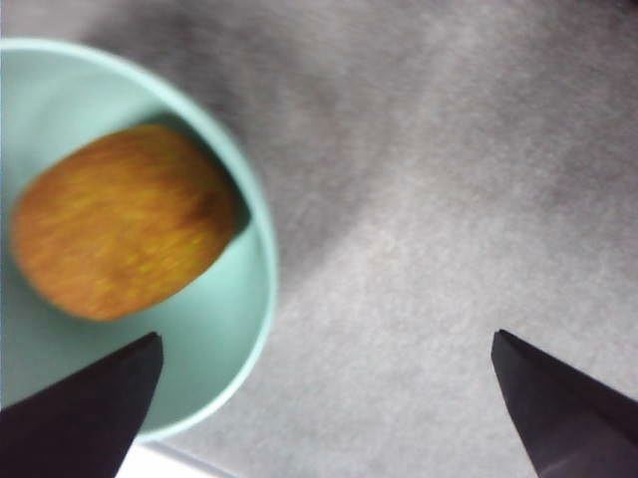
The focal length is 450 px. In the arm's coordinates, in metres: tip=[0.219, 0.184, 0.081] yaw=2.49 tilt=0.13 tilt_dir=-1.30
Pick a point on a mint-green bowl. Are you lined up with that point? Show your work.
Mint-green bowl: pixel (70, 94)
Spot straight below the gripper: (344, 268)
Offset right in the picture ≈ -0.091 m
Offset up in the picture ≈ 0.064 m
Picture right, in the arm's axes = (cos(yaw), sin(yaw)) = (cos(2.49), sin(2.49)) = (-0.795, 0.606)
Picture up, in the arm's axes = (-sin(yaw), cos(yaw)) = (-0.606, -0.795)
Move = offset right × picture right + offset up × picture up = -0.091 × (-0.795, 0.606) + 0.064 × (-0.606, -0.795) = (0.034, -0.106) m
Goal = tip + move = (0.219, 0.184) + (0.034, -0.106) = (0.253, 0.078) m
Distance to move = √(0.034² + (-0.106)²) = 0.111 m
Lined up (within 0.02 m)? 0.111 ≥ 0.02, so no
